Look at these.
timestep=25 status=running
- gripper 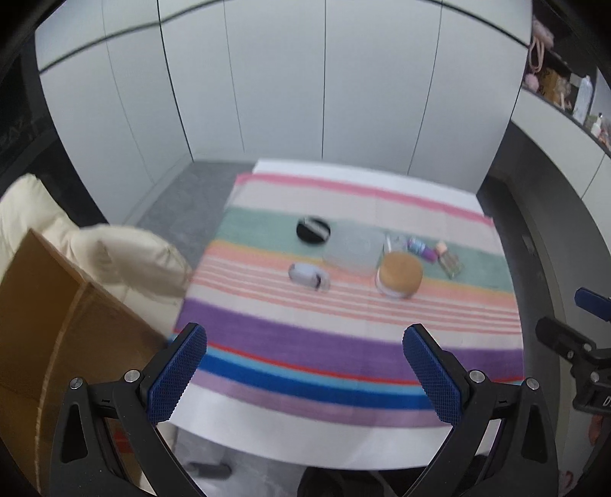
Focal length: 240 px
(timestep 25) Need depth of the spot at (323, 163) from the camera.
47.8 inches
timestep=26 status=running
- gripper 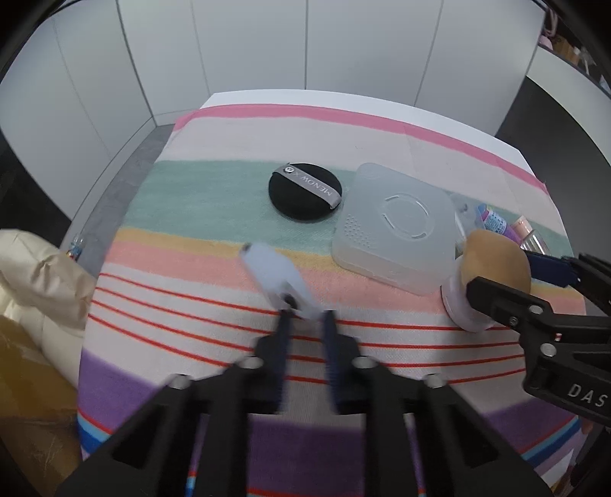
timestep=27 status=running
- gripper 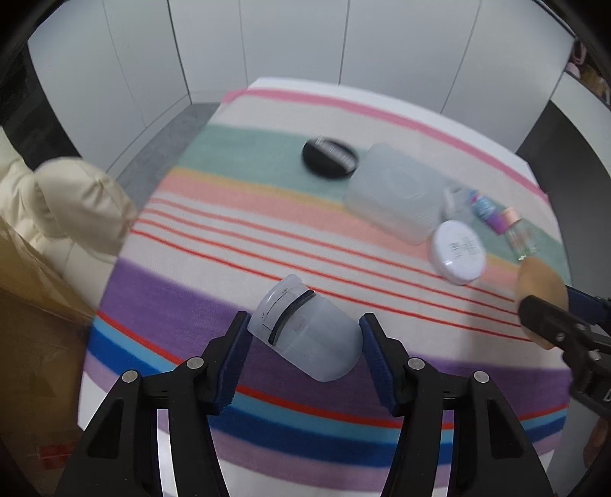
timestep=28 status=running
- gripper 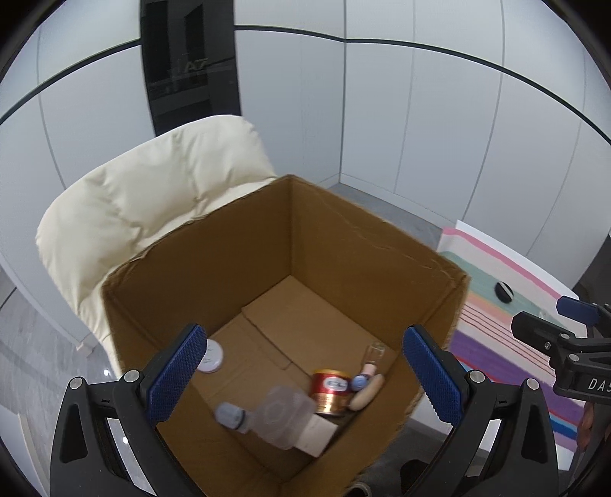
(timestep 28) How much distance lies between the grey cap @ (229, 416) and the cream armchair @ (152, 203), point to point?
14.9 inches
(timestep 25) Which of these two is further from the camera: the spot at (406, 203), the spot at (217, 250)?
The spot at (406, 203)
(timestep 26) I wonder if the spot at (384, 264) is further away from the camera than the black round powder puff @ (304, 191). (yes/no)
No
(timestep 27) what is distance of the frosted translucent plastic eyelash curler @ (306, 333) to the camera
4.3 inches
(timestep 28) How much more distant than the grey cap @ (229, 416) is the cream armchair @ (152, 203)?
3.7 inches
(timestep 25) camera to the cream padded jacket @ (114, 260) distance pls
12.3 inches
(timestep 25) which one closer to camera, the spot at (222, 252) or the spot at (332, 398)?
The spot at (332, 398)
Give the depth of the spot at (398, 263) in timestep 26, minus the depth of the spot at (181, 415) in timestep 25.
-3.4 inches
